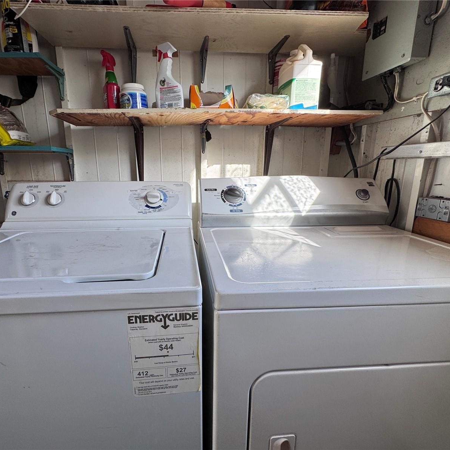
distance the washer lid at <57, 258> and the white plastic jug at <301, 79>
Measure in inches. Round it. approx. 39 inches
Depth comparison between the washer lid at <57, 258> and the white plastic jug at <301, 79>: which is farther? the white plastic jug
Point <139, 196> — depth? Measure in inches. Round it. approx. 42 inches
